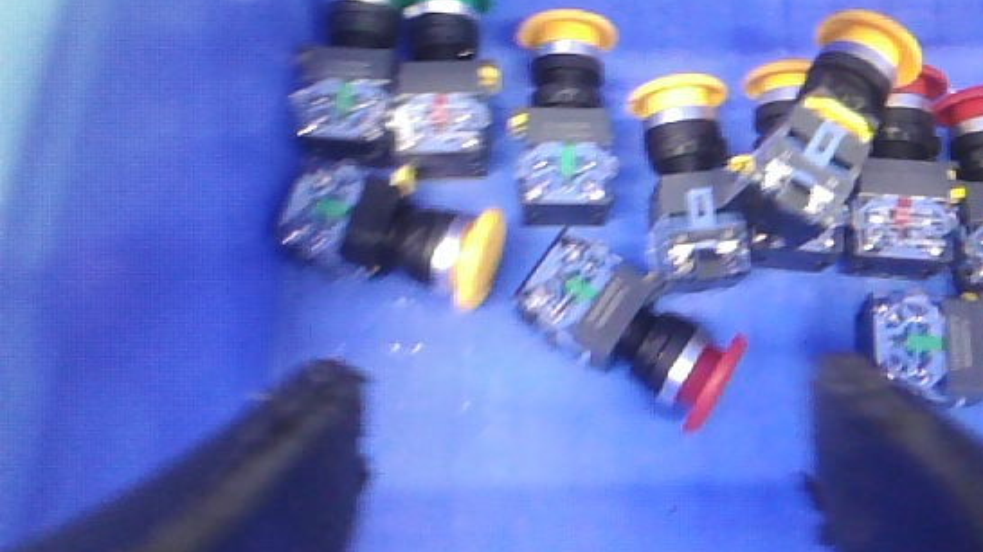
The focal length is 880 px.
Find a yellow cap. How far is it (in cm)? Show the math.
Location: (854, 26)
Endpoints: (829, 17), (920, 66)
Apparent span = √((920 − 829)² + (66 − 17)²) = 103 px
Real span ≈ 3.6 cm
Depth = focal length × real span / apparent span = 880 × 3.6 / 103 = 30.8 cm
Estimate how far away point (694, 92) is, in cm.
33.0
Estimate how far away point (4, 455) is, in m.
0.179
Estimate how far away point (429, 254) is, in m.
0.312
